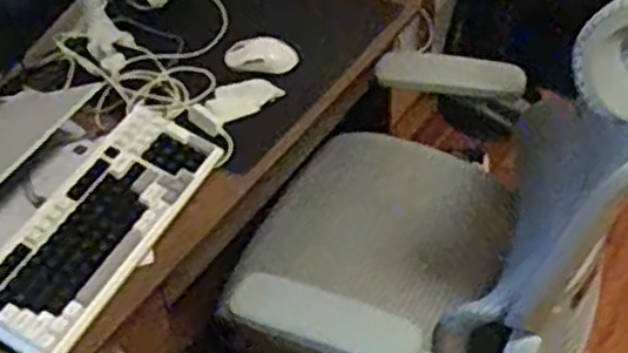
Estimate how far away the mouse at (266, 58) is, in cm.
133.2
